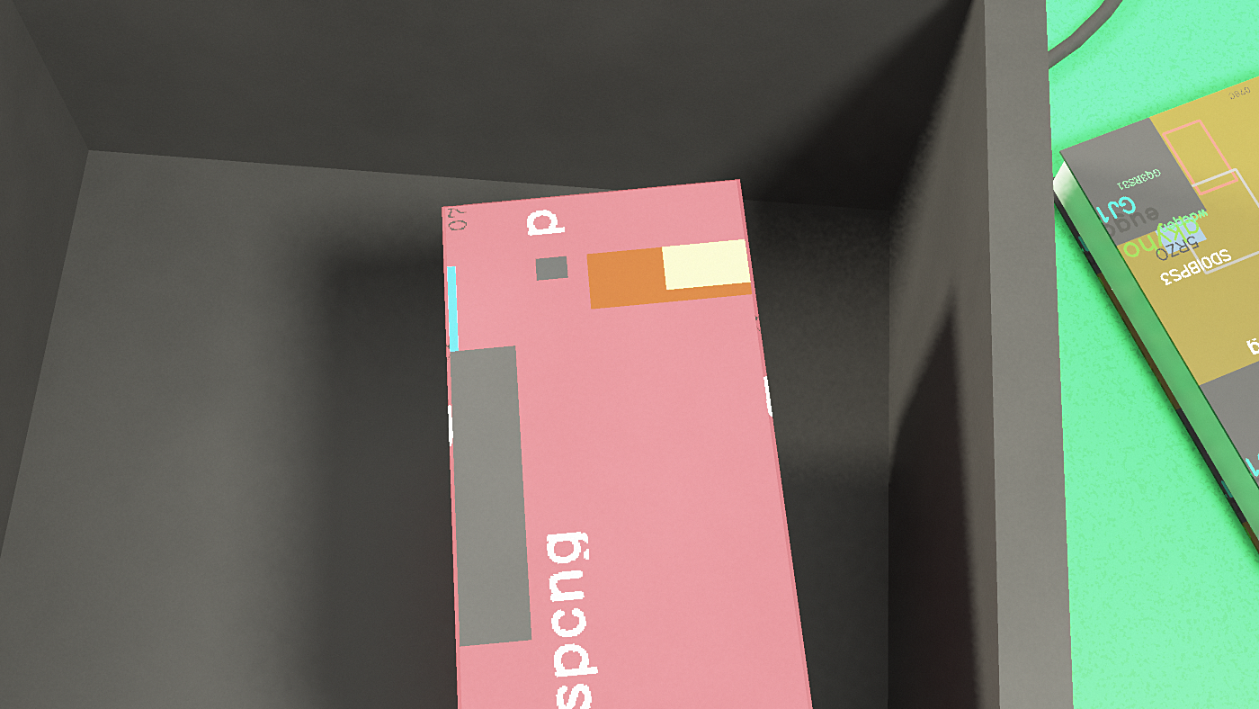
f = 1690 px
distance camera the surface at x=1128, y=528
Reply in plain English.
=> I'd say 45.7 centimeters.
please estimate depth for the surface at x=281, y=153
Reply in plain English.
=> 48.1 centimeters, roughly.
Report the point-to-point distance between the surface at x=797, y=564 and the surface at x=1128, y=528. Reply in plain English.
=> It's about 9.2 centimeters.
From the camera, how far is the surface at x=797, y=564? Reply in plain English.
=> It's roughly 44.7 centimeters from the lens.
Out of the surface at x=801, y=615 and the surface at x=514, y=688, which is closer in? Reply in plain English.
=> Pretty sure it's the surface at x=514, y=688.
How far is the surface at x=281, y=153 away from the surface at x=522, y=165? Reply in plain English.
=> I get 6.9 centimeters.
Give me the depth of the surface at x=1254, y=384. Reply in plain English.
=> About 45.4 centimeters from the camera.
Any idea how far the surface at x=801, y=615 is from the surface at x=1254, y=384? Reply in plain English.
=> 13.8 centimeters
